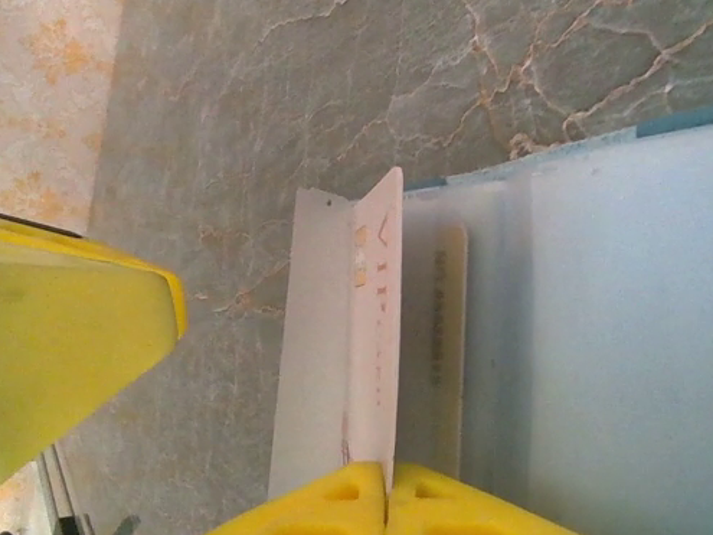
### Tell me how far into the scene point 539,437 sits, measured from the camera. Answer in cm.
9.4

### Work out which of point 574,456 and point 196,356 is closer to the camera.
point 574,456

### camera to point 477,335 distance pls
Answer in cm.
10.8

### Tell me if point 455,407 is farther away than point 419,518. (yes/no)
Yes.

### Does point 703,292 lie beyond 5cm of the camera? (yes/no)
Yes.

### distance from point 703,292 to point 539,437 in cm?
3.6

